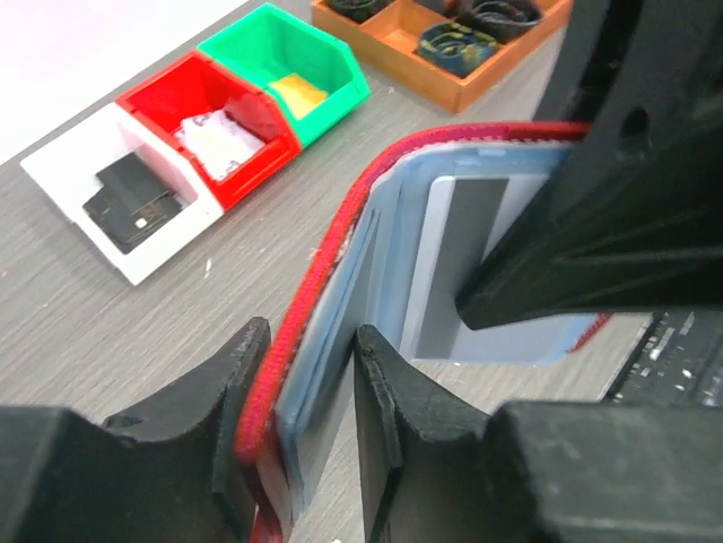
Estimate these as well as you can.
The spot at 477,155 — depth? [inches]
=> 4.6in
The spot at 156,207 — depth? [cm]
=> 52.9cm
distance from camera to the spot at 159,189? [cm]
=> 54.2cm
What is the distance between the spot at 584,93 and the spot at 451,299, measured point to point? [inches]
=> 2.6in
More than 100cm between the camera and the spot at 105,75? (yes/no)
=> no
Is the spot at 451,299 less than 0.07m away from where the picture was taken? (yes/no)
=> no
